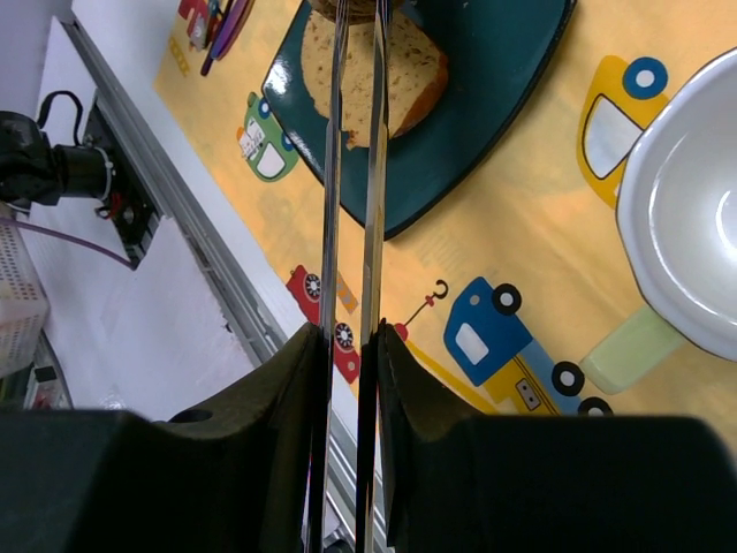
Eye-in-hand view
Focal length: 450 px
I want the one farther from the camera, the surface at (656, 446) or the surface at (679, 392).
the surface at (679, 392)
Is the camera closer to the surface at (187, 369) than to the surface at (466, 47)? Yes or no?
no
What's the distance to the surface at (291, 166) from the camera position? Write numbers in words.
thirty-seven centimetres
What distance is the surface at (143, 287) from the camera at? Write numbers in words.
fifty-seven centimetres
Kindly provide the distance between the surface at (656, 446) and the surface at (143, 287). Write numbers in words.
sixty-one centimetres
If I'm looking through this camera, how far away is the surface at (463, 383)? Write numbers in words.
twenty-nine centimetres
